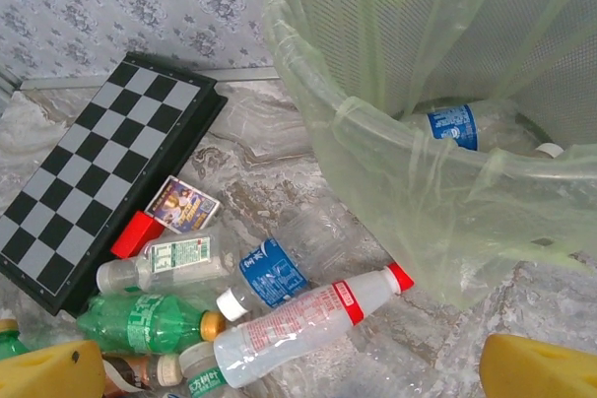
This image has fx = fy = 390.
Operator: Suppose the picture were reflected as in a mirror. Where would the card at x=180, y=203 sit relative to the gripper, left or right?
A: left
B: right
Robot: B: right
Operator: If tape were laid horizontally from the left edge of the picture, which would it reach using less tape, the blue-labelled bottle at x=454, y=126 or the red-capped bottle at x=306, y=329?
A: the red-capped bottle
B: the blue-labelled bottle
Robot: A: the red-capped bottle
